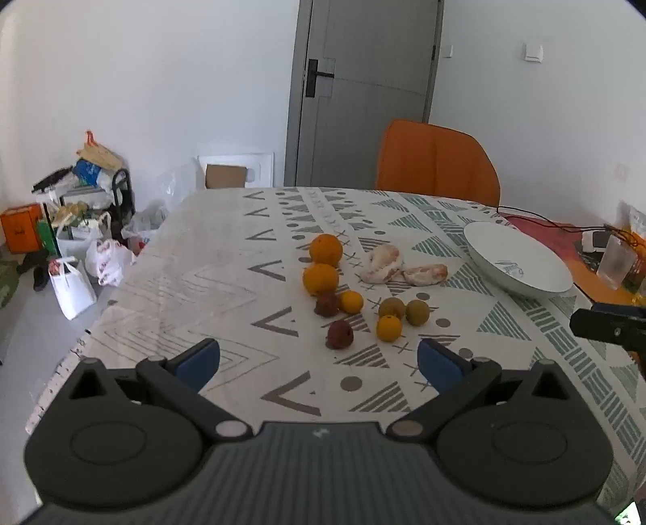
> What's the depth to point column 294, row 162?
around 69.1 inches
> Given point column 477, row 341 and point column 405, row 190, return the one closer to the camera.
point column 477, row 341
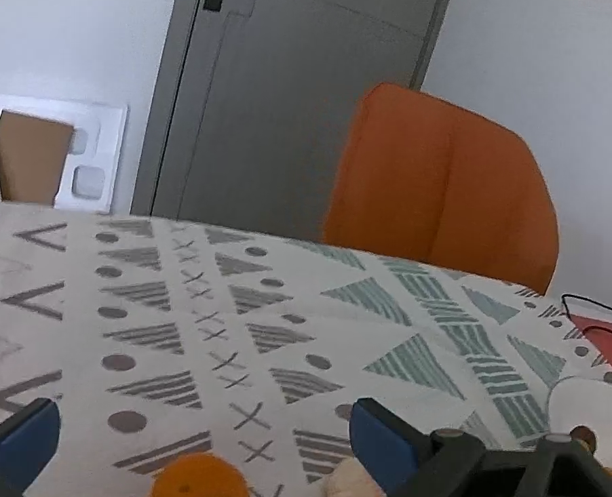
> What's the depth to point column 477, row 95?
around 58.3 inches
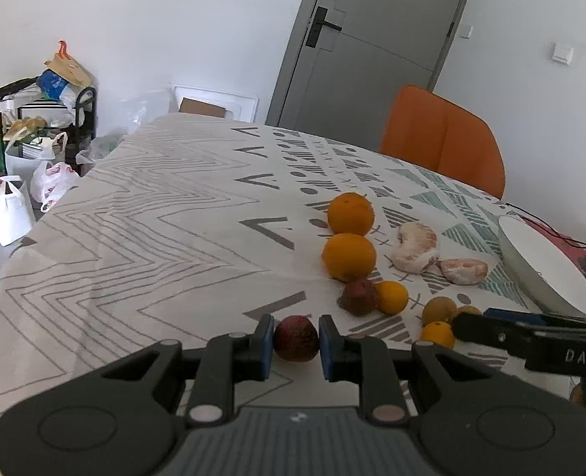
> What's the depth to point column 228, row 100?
around 60.7 inches
